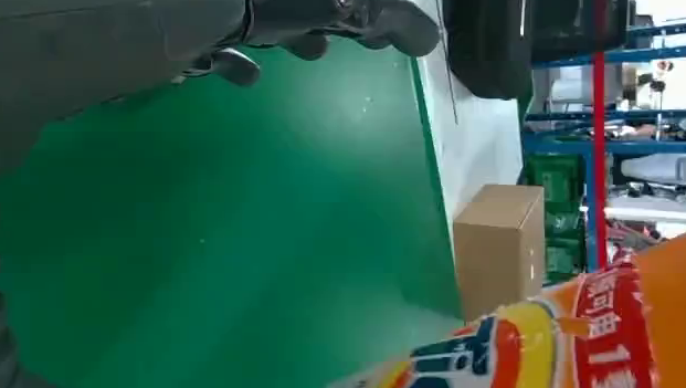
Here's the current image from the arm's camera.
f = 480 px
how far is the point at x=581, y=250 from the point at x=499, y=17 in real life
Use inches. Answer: 85.6 inches
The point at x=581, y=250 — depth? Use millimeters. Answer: 2560 millimeters
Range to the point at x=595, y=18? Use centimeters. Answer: 136.0 centimeters
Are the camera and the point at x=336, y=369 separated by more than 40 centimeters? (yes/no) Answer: yes
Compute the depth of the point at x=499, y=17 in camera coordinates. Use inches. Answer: 28.7 inches
